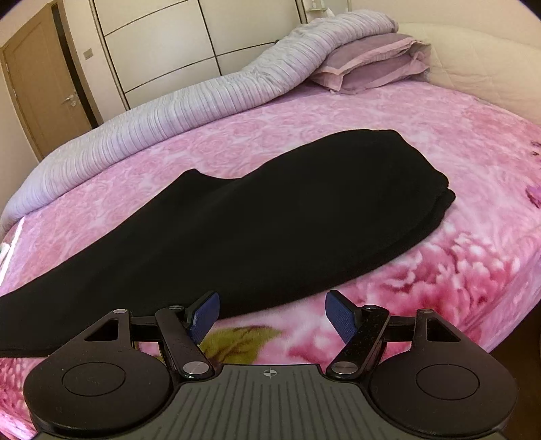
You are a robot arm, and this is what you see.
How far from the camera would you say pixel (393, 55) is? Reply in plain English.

Close to 67.1 centimetres.

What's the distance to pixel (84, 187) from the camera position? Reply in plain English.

68.8 centimetres from the camera.

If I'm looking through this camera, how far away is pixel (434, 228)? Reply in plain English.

Roughly 22.5 centimetres.

